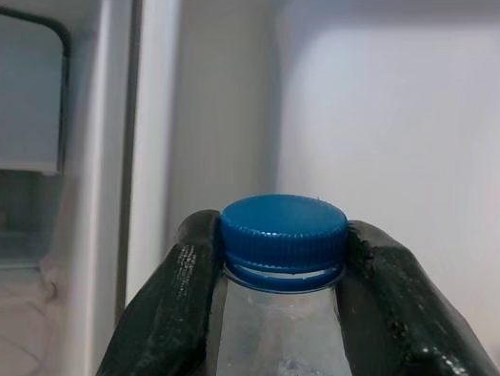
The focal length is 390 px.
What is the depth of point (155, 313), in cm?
6.2
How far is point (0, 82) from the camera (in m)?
0.280
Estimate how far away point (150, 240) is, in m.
0.186
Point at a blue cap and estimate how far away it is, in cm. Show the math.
Pixel: (275, 235)
Endpoints: (224, 243), (344, 243)
Span in the image = 344 − 224 = 120 px
Real span ≈ 2.6 cm
Depth = focal length × real span / span in the image = 390 × 2.6 / 120 = 8.4 cm
